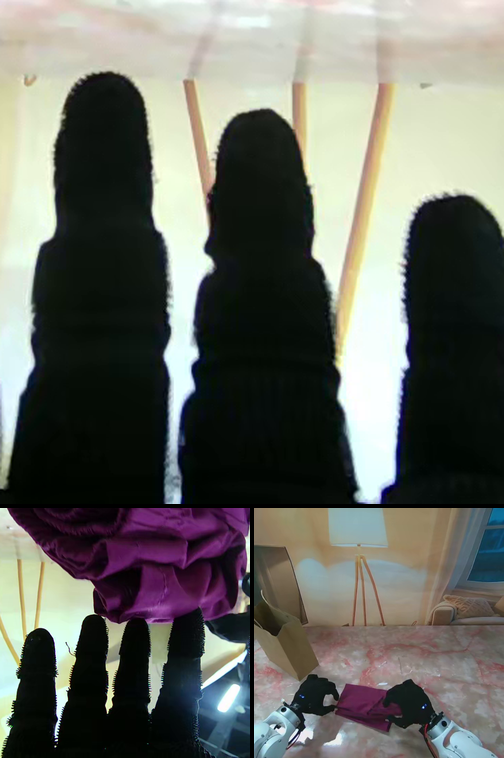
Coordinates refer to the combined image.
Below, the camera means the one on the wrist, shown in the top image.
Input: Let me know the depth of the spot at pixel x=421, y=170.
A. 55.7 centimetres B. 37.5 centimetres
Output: A.
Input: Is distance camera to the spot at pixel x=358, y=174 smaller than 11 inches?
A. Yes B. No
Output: B.
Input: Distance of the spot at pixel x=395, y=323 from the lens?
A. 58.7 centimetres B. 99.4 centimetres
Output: A.
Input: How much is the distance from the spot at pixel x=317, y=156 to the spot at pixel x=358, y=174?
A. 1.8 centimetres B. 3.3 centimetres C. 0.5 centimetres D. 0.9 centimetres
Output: B.
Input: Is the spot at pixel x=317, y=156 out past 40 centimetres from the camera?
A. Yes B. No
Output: A.
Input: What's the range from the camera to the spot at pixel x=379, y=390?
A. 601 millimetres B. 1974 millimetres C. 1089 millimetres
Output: A.
